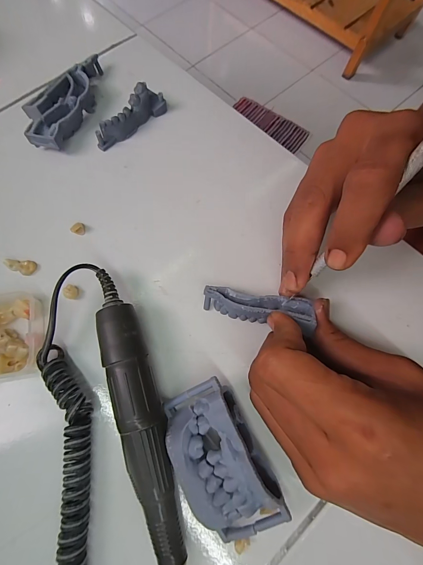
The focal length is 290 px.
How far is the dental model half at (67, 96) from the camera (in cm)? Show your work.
Edges: (24, 134), (102, 71)
Actual size ≈ 9.1 cm
Apparent size = √((102 − 24)² + (134 − 71)²) = 100 px
Distance = focal length × actual size ÷ apparent size = 290 × 9.1 ÷ 100 = 26.4 cm
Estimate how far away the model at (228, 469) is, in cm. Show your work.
Edges: (183, 392), (255, 535)
Actual size ≈ 9.2 cm
Apparent size = √((255 − 183)² + (535 − 392)²) = 160 px
Distance = focal length × actual size ÷ apparent size = 290 × 9.2 ÷ 160 = 16.7 cm
